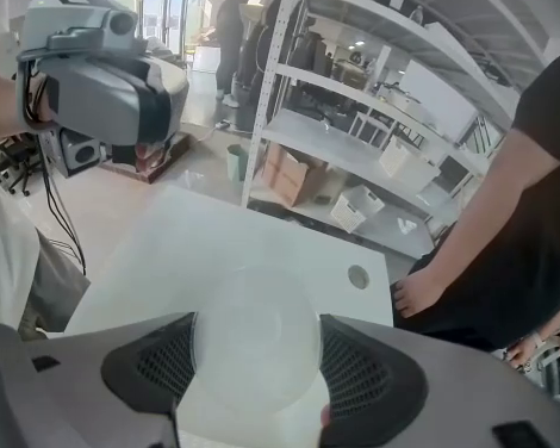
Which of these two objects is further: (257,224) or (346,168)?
(346,168)

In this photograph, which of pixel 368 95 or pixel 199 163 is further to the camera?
pixel 199 163

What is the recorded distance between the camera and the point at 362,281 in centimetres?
39.2

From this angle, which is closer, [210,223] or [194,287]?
[194,287]

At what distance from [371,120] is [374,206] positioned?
52.62 inches

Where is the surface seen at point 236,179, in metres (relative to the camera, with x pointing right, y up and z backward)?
(-0.401, 0.419, -1.611)

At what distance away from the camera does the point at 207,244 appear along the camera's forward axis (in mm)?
350

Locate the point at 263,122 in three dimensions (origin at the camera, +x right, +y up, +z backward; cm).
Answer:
(-8.3, 58.6, -94.9)

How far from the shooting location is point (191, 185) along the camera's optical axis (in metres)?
1.487

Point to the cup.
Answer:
(252, 330)

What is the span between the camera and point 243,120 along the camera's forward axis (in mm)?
1825

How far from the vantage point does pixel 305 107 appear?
2613 mm

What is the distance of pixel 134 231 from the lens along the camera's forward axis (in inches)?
12.37

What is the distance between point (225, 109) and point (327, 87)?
1.695m

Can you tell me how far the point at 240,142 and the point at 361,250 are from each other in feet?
5.153

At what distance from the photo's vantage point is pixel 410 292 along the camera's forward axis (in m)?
0.405

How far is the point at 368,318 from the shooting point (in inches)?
13.31

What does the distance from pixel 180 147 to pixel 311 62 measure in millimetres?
1447
